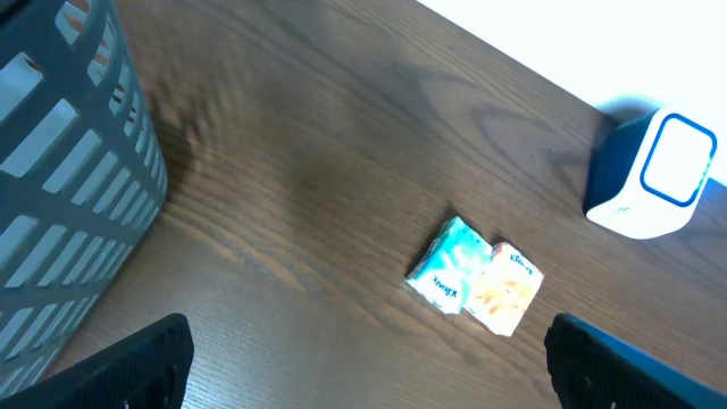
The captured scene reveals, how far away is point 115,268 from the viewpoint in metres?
0.283

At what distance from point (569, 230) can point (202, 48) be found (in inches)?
16.96

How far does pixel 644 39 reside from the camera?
0.373 m

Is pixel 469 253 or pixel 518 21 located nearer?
pixel 469 253

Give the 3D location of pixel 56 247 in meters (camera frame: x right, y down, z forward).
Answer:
(-0.166, 0.022, 0.195)

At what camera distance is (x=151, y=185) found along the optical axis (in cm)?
27.3

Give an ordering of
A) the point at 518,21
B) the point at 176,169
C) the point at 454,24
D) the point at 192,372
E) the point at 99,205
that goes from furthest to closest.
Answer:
the point at 454,24, the point at 518,21, the point at 176,169, the point at 192,372, the point at 99,205

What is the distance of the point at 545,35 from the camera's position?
0.410 metres

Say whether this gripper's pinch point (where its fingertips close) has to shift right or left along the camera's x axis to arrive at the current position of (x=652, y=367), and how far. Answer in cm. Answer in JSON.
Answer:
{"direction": "right", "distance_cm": 5.3}

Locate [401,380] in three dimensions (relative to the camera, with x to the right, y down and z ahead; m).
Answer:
(0.031, 0.156, 0.328)

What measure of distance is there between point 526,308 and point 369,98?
10.66 inches

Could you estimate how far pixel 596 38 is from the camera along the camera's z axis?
0.390m

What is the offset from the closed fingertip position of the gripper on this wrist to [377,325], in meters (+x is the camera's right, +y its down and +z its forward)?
(0.011, 0.075, 0.238)

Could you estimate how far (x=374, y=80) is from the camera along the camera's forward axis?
0.394 metres

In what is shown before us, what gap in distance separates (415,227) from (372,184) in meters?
0.060

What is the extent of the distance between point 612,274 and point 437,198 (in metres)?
0.226

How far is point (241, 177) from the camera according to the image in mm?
334

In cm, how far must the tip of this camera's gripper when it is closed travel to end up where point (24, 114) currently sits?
15.0

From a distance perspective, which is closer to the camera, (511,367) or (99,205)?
(99,205)

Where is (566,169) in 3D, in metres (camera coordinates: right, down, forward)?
(0.236, -0.042, 0.433)

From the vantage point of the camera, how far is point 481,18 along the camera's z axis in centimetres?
42.5

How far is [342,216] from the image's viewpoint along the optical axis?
349mm

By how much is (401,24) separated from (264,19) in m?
0.152

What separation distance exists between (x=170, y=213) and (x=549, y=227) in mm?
381

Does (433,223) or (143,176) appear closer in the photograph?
(143,176)

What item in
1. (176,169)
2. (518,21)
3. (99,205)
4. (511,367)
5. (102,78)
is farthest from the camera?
(518,21)

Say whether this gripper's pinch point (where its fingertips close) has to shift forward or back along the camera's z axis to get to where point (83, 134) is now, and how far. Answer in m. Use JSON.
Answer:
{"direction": "forward", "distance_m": 0.080}
